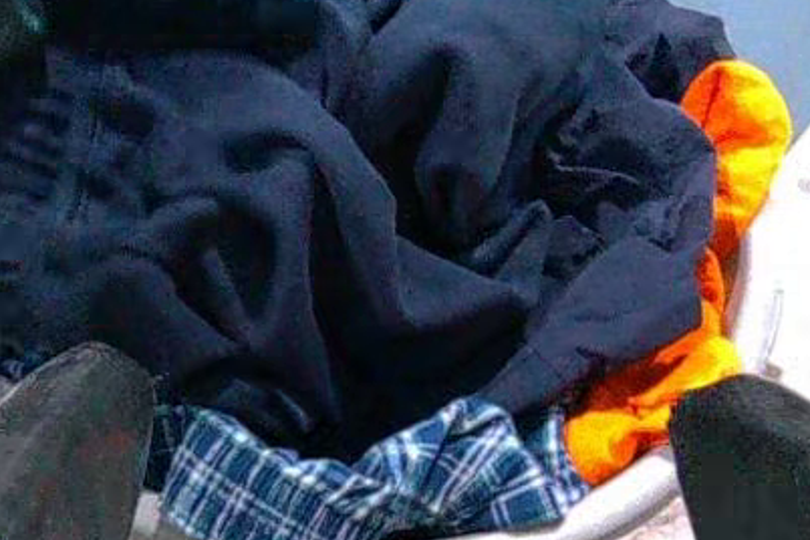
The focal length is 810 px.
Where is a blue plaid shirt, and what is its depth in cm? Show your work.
Location: (291, 518)
Opposite edges: (162, 505), (585, 494)
Size in pixels = √((585 - 162)² + (505 - 494)²) = 423 px
Physical size ≈ 13.3 cm
Depth = focal length × physical size / size in pixels = 810 × 13.3 / 423 = 25.5 cm
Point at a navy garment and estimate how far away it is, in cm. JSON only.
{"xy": [353, 186], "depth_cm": 25.2}
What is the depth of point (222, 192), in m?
0.248
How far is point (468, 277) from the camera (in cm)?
27.9
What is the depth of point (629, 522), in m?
0.259
